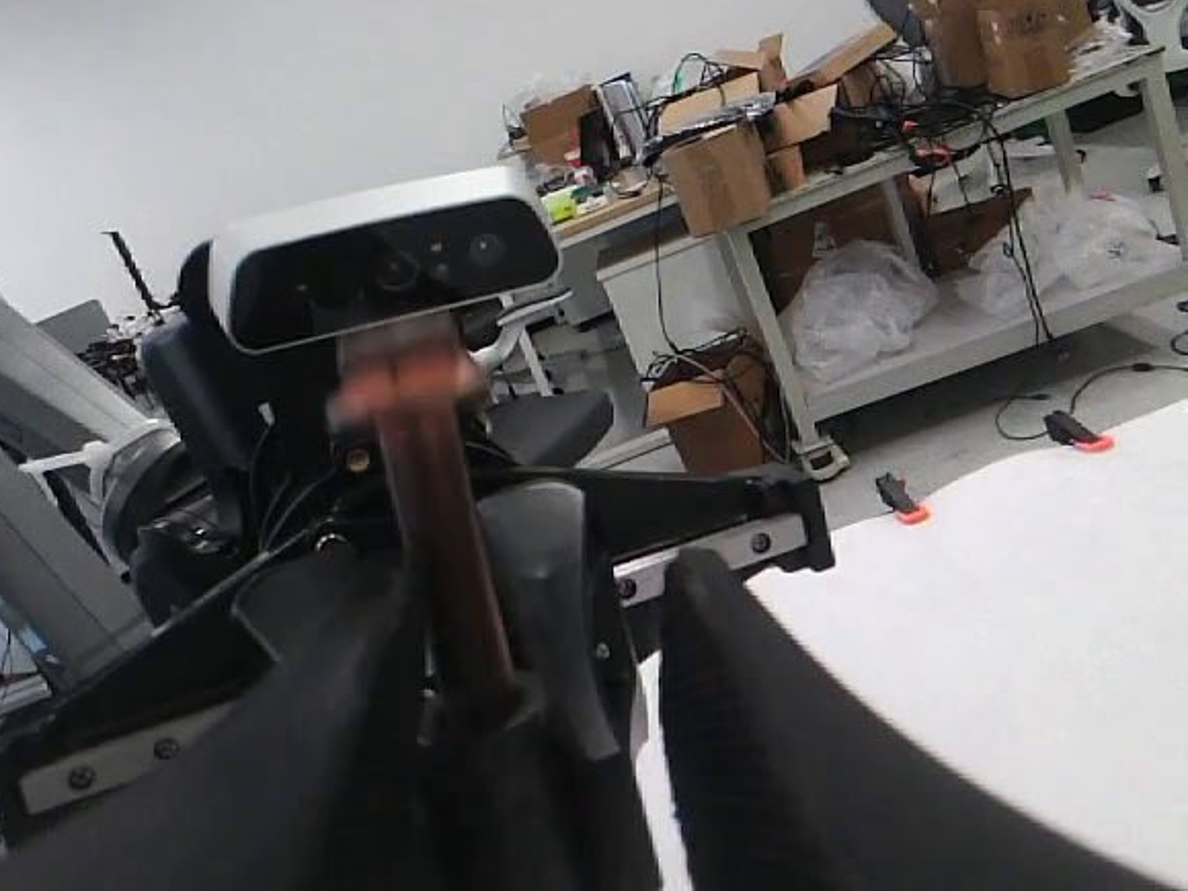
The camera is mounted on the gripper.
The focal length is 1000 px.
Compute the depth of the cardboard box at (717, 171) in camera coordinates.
approx. 2.02 m
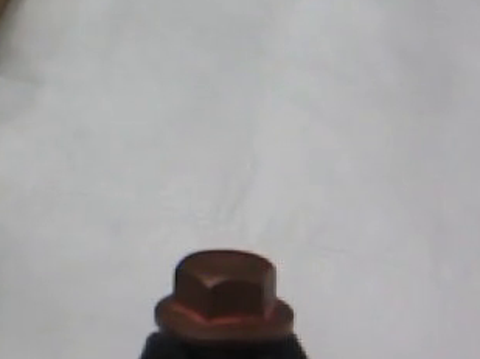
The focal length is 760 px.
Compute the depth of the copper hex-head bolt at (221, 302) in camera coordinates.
approx. 0.10 m
